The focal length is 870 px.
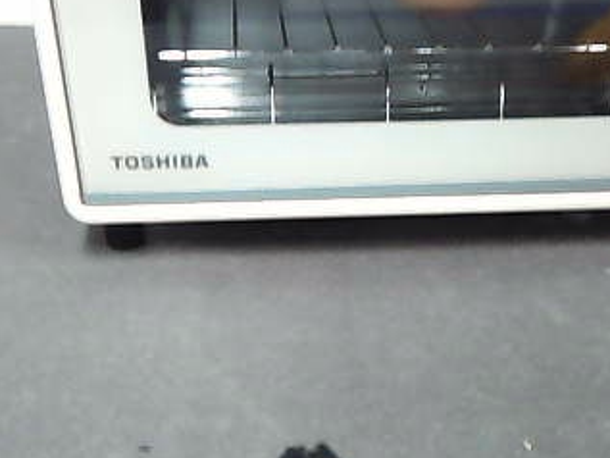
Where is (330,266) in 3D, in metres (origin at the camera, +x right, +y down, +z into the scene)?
(0.012, 0.018, 0.409)

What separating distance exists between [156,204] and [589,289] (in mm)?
198

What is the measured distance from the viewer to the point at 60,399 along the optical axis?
0.324 meters

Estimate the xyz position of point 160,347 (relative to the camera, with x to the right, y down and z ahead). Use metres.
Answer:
(-0.059, 0.048, 0.353)

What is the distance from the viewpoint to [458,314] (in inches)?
14.76

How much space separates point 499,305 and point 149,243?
17.0 centimetres

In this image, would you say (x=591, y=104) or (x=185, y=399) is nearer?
(x=185, y=399)

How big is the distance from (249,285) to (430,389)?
0.104m

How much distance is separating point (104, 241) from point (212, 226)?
2.11 inches

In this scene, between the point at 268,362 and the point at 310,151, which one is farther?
the point at 310,151

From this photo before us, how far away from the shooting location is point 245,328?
366mm

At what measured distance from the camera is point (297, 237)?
1.421 ft

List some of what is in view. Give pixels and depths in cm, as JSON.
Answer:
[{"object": "oven", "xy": [93, 66], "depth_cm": 36.4}]

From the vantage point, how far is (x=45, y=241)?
42.9cm

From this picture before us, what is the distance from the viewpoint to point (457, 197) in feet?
1.303

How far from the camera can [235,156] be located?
388 mm

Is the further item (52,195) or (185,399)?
(52,195)

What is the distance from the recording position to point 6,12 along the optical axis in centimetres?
75.3
